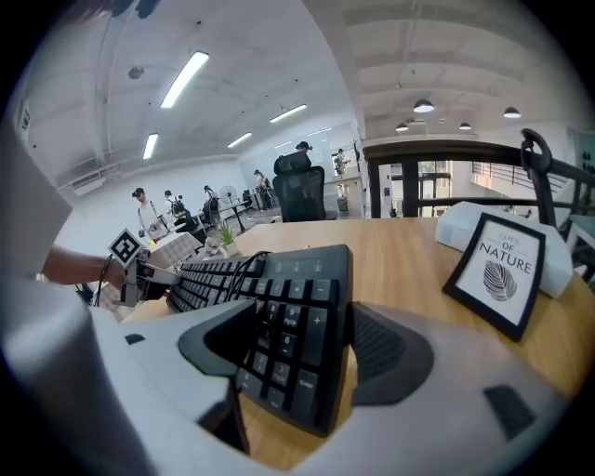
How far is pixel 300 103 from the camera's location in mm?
3751

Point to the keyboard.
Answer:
(288,322)

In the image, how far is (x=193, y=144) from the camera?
381.9 cm

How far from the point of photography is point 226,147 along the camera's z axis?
16.250ft

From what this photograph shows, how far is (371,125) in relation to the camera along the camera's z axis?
5.069 meters

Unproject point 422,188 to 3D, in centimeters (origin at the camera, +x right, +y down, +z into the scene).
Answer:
(613.8, -233.7, 567.6)

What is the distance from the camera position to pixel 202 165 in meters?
4.496

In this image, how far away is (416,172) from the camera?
0.419m

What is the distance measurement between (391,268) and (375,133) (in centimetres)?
757.8

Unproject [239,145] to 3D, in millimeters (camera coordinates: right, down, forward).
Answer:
(-2822, -3945, 5317)

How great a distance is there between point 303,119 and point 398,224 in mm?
5616

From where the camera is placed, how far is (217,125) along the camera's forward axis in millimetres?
3650

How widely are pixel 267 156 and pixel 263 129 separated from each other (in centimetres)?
114.2

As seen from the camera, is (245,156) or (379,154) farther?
(245,156)

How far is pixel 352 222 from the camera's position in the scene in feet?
1.641

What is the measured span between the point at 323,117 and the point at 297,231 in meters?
5.366

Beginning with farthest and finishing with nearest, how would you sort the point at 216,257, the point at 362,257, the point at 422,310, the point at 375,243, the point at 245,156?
1. the point at 245,156
2. the point at 216,257
3. the point at 375,243
4. the point at 362,257
5. the point at 422,310

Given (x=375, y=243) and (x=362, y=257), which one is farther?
(x=375, y=243)
